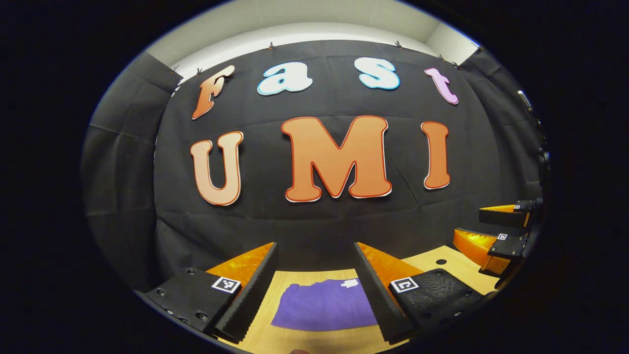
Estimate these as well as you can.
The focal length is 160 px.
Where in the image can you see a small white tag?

(x=350, y=283)

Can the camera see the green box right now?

nope

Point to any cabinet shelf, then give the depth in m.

I can't tell, because I don't see any cabinet shelf.

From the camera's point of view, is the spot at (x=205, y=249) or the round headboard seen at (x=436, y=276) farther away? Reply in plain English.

I can't see the round headboard here.

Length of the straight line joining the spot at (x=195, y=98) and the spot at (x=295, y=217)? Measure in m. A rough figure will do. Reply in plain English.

The Euclidean distance from the spot at (x=195, y=98) to the spot at (x=295, y=217) measures 0.84m.

